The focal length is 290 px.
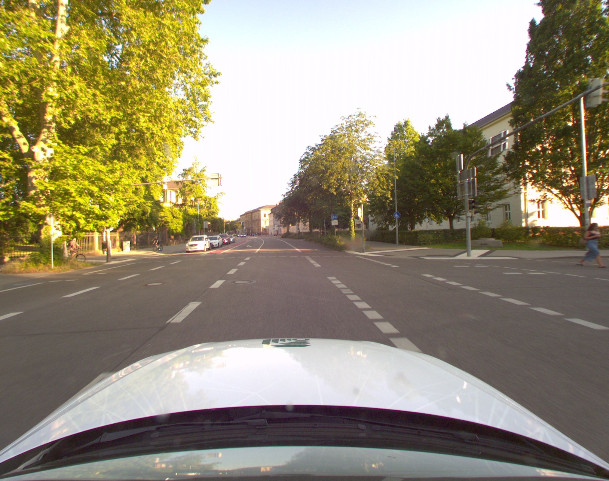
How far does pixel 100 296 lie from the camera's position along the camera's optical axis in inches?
287

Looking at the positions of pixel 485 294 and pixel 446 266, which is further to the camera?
pixel 446 266

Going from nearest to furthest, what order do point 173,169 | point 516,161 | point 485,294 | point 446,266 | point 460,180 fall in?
point 485,294
point 446,266
point 460,180
point 516,161
point 173,169

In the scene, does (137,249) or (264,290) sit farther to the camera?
(137,249)

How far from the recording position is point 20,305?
653 cm

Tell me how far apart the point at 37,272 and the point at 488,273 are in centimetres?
2013

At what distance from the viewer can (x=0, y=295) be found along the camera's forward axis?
8.21 metres

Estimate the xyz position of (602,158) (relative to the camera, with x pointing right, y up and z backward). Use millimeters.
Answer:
(17808, 4926, -18816)

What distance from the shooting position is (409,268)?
37.6ft

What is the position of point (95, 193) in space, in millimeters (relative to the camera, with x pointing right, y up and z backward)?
(-13566, 3028, -17760)

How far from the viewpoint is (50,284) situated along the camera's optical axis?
33.3 feet

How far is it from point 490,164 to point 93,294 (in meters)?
27.7

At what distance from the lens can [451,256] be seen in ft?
54.6

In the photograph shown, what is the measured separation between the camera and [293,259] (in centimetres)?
1637

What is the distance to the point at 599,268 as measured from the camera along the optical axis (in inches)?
429

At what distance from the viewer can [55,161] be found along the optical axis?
15.9m

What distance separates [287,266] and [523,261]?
1049cm

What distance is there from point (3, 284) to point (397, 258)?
18.3 meters

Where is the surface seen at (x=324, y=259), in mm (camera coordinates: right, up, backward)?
(1035, -1003, -15966)

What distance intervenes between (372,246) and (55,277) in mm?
21724

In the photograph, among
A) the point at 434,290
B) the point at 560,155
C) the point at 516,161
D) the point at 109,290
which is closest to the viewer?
the point at 434,290

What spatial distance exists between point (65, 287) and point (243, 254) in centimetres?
1192

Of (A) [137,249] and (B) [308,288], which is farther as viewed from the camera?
(A) [137,249]
